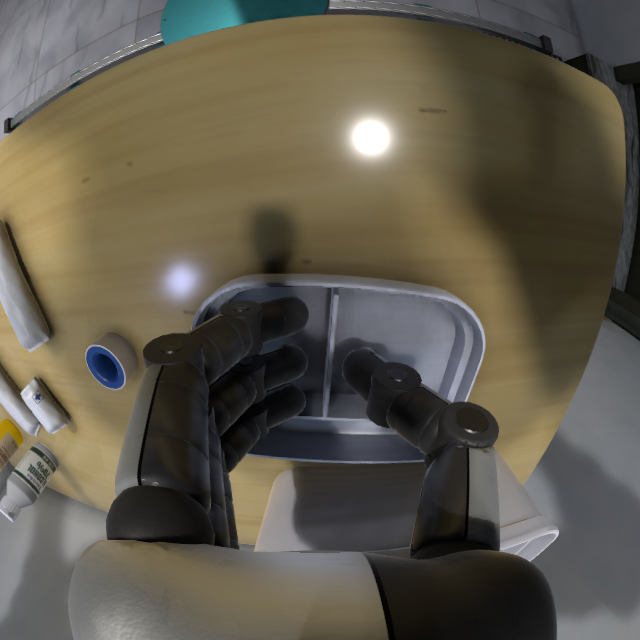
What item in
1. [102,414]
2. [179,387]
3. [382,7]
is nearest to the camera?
[179,387]

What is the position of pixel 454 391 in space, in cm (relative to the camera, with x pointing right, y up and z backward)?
(7.3, -3.9, -14.7)

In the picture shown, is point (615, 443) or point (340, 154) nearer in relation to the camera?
point (340, 154)

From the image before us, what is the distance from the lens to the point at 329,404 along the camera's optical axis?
0.155 metres

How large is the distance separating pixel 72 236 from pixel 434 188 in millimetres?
198

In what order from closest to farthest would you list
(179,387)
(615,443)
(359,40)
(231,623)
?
1. (231,623)
2. (179,387)
3. (359,40)
4. (615,443)

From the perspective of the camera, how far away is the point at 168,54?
0.088 metres

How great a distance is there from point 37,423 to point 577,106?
1.609 feet

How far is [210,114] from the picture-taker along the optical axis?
0.105 metres

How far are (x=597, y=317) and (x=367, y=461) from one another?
18.6 centimetres

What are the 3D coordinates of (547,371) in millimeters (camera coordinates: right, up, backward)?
(156, -35, -160)

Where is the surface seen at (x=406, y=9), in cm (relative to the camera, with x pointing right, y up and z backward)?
(26.8, 96.3, -52.5)

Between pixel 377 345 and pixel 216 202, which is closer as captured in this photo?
pixel 216 202

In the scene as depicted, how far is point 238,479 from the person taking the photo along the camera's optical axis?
20.8 cm

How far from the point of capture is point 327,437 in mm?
173

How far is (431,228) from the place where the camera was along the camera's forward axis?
0.413ft

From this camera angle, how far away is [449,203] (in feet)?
0.395

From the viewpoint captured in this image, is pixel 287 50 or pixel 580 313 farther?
pixel 580 313

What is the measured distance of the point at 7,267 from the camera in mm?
117

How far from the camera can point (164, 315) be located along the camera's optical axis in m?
0.147

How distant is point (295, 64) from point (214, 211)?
0.255 ft

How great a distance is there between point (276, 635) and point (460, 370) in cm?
14.8

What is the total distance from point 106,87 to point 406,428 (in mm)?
214
